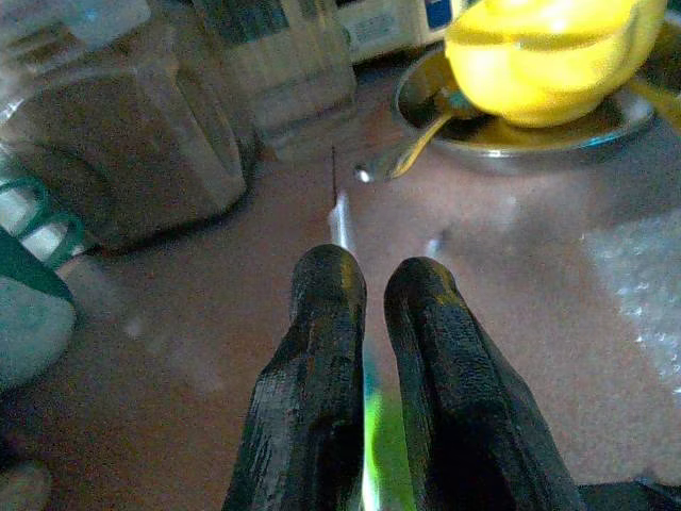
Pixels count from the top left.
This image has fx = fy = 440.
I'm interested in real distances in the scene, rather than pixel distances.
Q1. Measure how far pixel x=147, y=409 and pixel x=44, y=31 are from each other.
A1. About 18.2 cm, straight-line.

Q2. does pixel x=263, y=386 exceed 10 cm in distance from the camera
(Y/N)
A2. N

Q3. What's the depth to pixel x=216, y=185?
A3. About 27.0 cm.

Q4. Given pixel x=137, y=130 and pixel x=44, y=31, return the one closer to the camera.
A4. Pixel x=44, y=31 sits closer.

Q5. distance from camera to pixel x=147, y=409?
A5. Its depth is about 19.3 cm.

